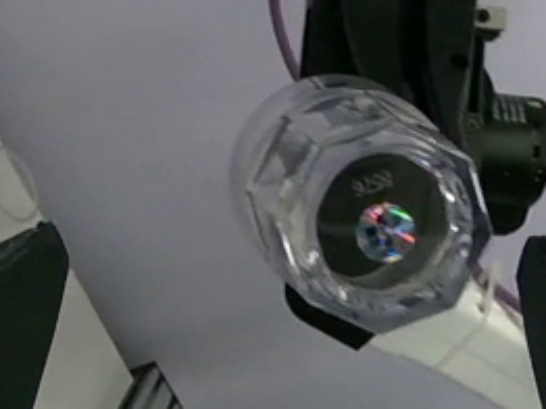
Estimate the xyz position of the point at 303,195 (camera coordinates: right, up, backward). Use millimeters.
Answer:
(7, 2, -180)

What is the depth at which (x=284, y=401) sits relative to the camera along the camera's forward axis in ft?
2.978

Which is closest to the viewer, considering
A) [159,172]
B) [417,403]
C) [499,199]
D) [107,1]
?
[499,199]

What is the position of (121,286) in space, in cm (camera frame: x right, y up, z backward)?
(-15.9, -8.6, -88.0)

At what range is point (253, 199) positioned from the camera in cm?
19.7

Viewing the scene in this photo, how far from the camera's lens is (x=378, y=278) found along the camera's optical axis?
181 mm

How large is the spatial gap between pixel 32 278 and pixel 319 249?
0.065 meters

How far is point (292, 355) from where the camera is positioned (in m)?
0.888

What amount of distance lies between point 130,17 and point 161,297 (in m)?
0.294

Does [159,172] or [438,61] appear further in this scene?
[159,172]

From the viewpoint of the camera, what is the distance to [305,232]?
180 mm

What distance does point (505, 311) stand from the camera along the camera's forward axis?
0.462m

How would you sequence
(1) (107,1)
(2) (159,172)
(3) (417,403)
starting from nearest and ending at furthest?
(1) (107,1) < (2) (159,172) < (3) (417,403)

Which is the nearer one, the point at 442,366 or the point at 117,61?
the point at 442,366

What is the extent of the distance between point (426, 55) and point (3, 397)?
0.653 feet

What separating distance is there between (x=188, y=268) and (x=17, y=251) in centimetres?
73.6

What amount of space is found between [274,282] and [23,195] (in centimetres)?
29.0

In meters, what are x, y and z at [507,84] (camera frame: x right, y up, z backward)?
(0.228, 0.116, -0.775)

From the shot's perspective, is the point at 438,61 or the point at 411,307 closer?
the point at 411,307

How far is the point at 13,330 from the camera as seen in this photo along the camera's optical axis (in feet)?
0.430

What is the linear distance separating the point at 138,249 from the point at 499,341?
0.487 meters

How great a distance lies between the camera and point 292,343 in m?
0.883

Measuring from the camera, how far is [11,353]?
0.428 ft
